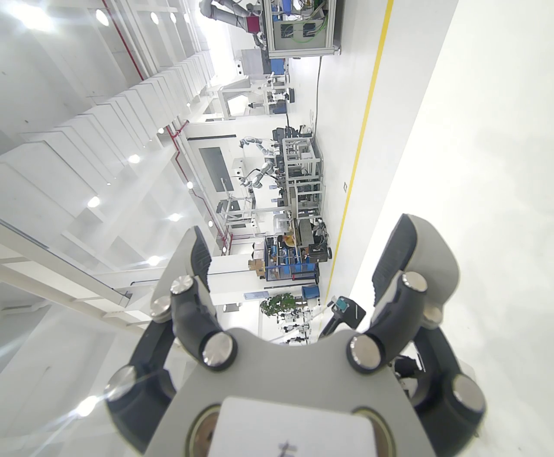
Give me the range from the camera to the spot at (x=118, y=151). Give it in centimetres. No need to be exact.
Approximately 381 cm.
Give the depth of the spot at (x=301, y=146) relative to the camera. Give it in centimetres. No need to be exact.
Close to 468 cm.
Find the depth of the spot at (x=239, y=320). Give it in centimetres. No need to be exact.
724 cm.
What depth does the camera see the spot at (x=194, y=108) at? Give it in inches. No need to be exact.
263 in from the camera.
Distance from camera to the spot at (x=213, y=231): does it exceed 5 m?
Yes.
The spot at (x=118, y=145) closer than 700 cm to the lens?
Yes.
